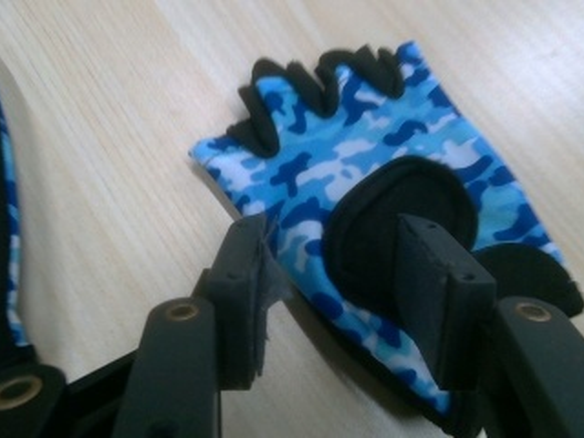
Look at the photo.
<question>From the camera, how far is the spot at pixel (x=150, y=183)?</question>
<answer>Roughly 13.2cm.</answer>
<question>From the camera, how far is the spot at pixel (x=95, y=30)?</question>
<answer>Roughly 14.8cm.</answer>
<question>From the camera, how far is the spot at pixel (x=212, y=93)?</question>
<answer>Roughly 14.6cm.</answer>
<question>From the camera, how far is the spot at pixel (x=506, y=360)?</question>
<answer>Roughly 6.1cm.</answer>
